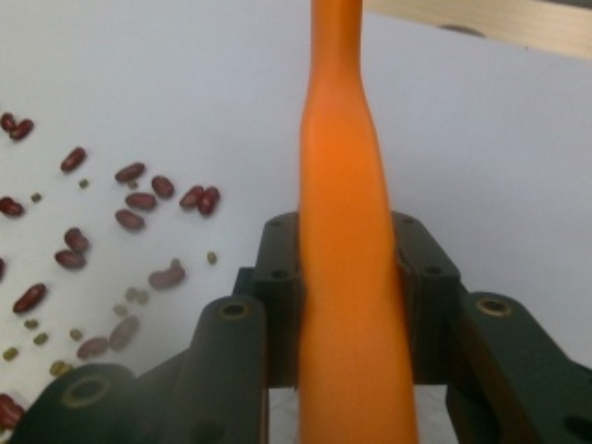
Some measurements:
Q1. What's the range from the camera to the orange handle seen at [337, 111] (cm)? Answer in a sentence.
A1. Relative to the camera, the orange handle seen at [337, 111] sits at a depth of 8.6 cm.

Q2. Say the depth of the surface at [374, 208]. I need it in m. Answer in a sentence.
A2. The range from the camera to the surface at [374, 208] is 0.075 m.

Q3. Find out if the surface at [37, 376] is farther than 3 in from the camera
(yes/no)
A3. Yes.

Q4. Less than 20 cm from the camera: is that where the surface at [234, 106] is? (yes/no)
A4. No.

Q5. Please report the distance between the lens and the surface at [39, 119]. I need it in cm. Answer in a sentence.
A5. From the viewpoint of this photo, the surface at [39, 119] is 24.6 cm away.

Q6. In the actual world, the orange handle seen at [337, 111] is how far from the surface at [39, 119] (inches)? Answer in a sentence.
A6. Measured in 3D, the distance from the orange handle seen at [337, 111] to the surface at [39, 119] is 9.2 in.

